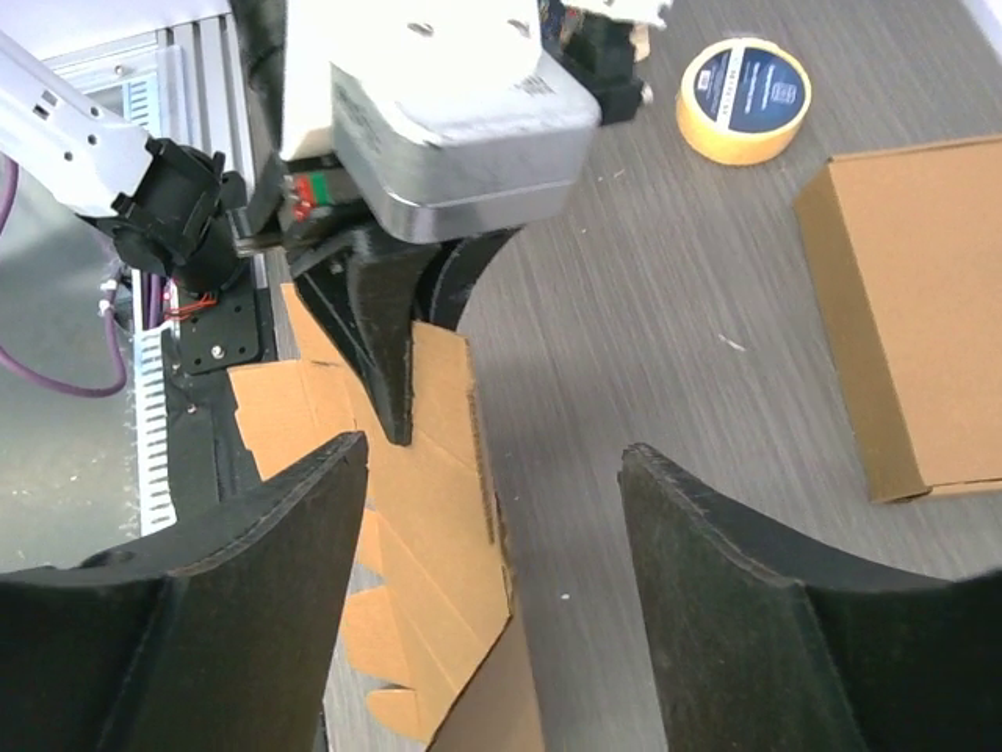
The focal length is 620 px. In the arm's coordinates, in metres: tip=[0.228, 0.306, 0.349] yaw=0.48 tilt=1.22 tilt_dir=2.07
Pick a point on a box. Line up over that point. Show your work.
Box: pixel (899, 226)
Where the gripper would land: (530, 547)
Error right in the image ≈ 0.276 m
Error up in the image ≈ 0.220 m
Image right, in the arm's axes = (cos(yaw), sin(yaw)) = (cos(0.48), sin(0.48)) = (0.887, 0.462)
Image up, in the arm's axes = (-sin(yaw), cos(yaw)) = (-0.462, 0.887)
Move = error right * image right + error up * image up = 0.276 * (0.887, 0.462) + 0.220 * (-0.462, 0.887) = (0.143, 0.323) m
Target = tip + move = (0.228, 0.306) + (0.143, 0.323) = (0.371, 0.629) m
Length of the move = sqrt(0.143^2 + 0.323^2) = 0.353 m
Lined up before the move (within 0.02 m)? 0.353 >= 0.02, so no
